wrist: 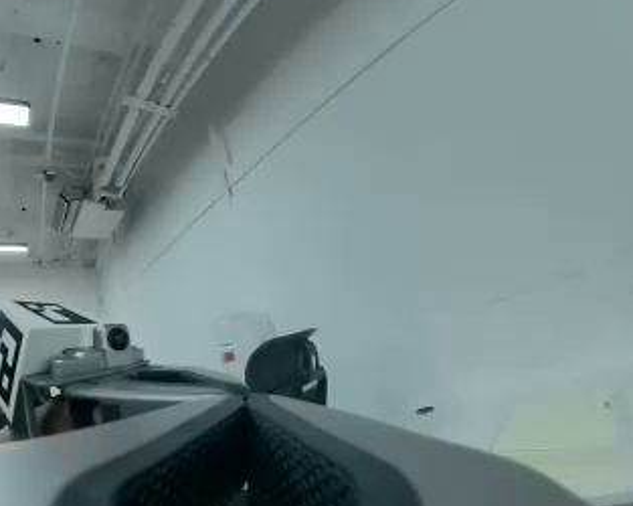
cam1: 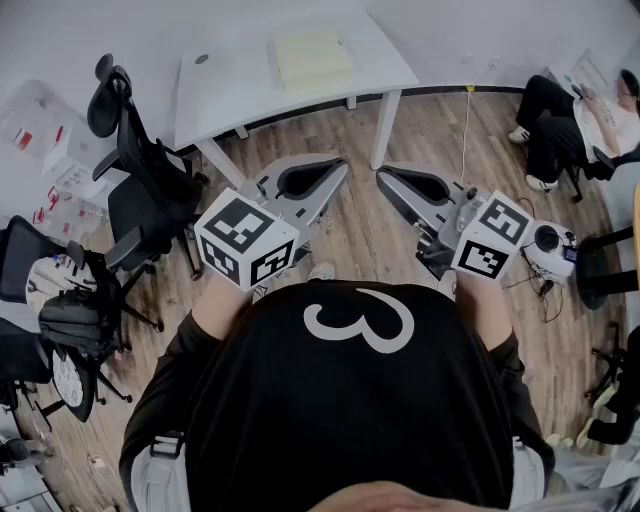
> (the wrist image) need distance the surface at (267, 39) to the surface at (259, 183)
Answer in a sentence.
In the real scene, the surface at (267, 39) and the surface at (259, 183) are separated by 1.0 m, point to point.
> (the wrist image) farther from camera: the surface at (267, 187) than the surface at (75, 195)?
no
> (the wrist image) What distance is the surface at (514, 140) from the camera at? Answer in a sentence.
The distance from the camera to the surface at (514, 140) is 0.9 m.
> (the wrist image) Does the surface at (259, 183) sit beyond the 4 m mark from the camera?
no
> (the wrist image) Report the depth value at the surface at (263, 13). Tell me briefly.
The surface at (263, 13) sits 1.7 m from the camera.
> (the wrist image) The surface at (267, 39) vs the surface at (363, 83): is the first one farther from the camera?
yes
